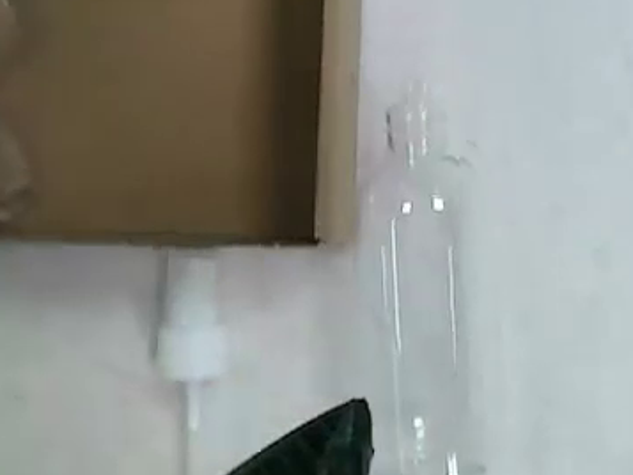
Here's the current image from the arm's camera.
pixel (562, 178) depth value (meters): 0.251
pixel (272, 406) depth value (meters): 0.277
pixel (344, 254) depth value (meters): 0.271
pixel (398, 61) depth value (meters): 0.256
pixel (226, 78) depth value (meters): 0.273
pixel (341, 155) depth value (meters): 0.243
